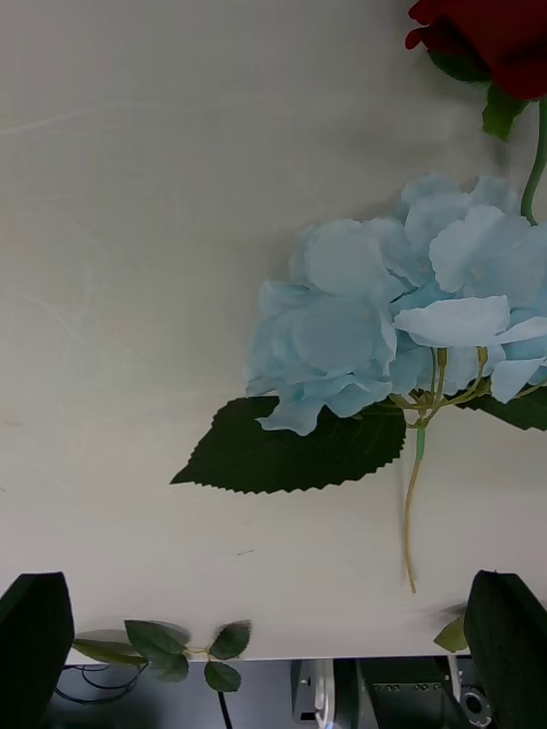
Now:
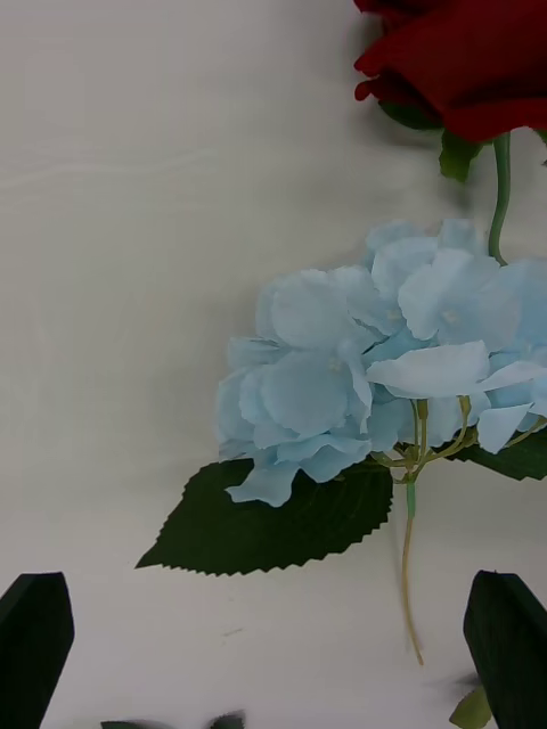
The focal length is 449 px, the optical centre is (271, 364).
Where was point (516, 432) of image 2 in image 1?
[527, 384]
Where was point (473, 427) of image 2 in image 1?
[487, 378]
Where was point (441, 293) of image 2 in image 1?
[471, 249]
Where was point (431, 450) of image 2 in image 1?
[444, 398]
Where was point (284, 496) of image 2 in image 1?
[310, 426]
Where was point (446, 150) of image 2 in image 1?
[490, 105]
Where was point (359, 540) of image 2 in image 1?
[373, 471]
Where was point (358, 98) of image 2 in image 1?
[408, 46]
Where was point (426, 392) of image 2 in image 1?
[448, 341]
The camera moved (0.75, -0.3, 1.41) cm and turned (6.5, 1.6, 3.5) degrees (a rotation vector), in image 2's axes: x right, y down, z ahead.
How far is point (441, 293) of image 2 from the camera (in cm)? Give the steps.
Match in image 1: (471, 249)
Lens distortion: small
Without the rotation = (471, 249) rotated by (-6.5, -1.6, -3.5) degrees = (446, 292)
Parallax in x = 446 − 441 = 5 px, too small to triangulate
Depth ≈ 16.2 cm
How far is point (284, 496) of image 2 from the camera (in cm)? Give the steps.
Match in image 1: (310, 426)
Lens distortion: small
Without the rotation = (310, 426) rotated by (-6.5, -1.6, -3.5) degrees = (303, 477)
Parallax in x = 303 − 284 = 19 px
Pixels from centre = 303 − 271 = 32 px
Depth = (focal length × move right − pixels from centre × move ahead) ÷ parallax = (449 × 0.75 − 32 × 1.41) ÷ 19 = (336.75 − 45.12) ÷ 19 = 291.63 ÷ 19 = 15.3 cm
